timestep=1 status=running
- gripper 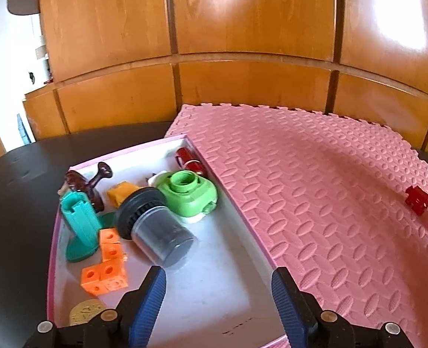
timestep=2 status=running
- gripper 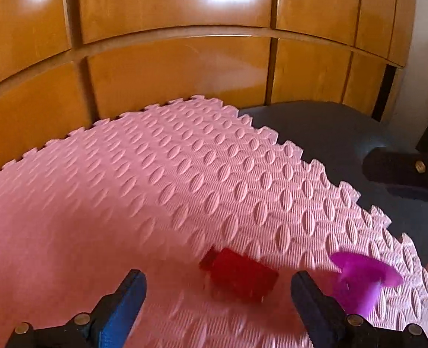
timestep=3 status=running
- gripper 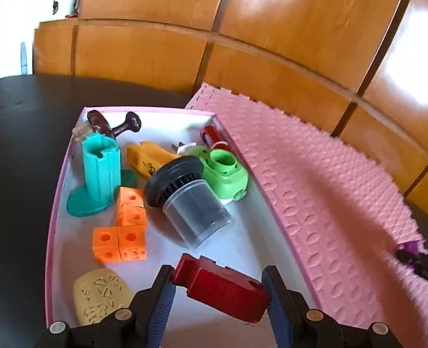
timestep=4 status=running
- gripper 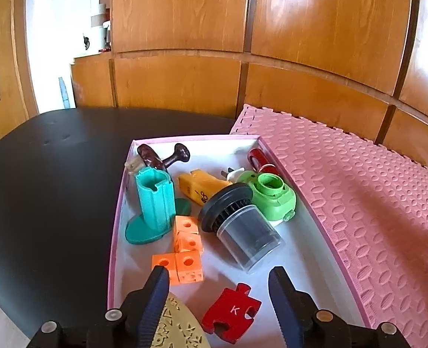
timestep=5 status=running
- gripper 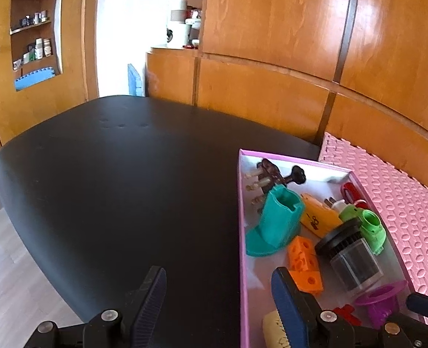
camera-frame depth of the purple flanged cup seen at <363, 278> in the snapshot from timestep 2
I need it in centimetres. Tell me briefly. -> 10.3 centimetres.
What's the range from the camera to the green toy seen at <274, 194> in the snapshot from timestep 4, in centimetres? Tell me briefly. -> Maybe 22.1 centimetres.
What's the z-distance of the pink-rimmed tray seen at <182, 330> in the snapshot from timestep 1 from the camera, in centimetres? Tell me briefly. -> 14.4 centimetres or so.
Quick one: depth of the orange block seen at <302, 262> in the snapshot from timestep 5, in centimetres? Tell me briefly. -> 18.1 centimetres from the camera.
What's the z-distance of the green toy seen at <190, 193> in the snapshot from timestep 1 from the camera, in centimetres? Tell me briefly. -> 22.2 centimetres, roughly.
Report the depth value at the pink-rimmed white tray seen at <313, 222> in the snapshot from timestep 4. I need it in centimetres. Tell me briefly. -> Approximately 21.2 centimetres.
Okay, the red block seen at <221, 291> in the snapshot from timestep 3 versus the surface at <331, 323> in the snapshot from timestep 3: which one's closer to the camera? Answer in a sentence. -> The surface at <331, 323> in the snapshot from timestep 3 is nearer.
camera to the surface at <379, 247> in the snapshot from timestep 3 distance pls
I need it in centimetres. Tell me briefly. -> Estimated at 27.5 centimetres.
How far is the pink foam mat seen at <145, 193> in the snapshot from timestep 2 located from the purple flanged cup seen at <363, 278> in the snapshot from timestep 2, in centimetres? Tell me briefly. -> Somewhere around 19.3 centimetres.
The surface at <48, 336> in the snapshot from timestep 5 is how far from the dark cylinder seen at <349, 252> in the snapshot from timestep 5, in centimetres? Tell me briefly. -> Around 22.0 centimetres, point to point.
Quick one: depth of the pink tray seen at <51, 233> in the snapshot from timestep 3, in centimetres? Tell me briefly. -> Its depth is about 12.6 centimetres.
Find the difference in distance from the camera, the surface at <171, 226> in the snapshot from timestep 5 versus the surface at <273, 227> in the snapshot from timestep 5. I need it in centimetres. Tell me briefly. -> My estimate is 6.5 centimetres.
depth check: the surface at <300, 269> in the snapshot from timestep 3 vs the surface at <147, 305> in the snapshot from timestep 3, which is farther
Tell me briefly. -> That's the surface at <300, 269> in the snapshot from timestep 3.
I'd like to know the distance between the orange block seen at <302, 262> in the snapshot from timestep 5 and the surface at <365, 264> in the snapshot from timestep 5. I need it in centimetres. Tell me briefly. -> Roughly 6.1 centimetres.
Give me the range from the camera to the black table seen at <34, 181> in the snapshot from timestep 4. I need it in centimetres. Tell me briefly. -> Close to 33.6 centimetres.
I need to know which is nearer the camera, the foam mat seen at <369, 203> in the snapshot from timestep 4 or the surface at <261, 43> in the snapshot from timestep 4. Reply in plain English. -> Going with the foam mat seen at <369, 203> in the snapshot from timestep 4.
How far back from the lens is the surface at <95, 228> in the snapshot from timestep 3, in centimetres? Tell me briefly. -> Estimated at 15.0 centimetres.
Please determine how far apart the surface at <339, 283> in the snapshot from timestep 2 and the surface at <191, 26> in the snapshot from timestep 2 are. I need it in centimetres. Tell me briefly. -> I'd say 42.1 centimetres.
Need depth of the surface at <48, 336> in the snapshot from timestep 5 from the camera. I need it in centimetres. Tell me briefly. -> Close to 4.8 centimetres.
